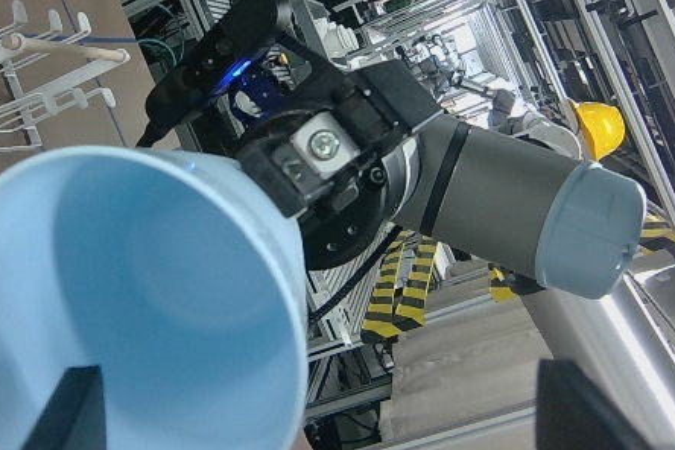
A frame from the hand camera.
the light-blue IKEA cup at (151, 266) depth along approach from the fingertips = 2 in
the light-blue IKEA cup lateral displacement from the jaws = 2 in left
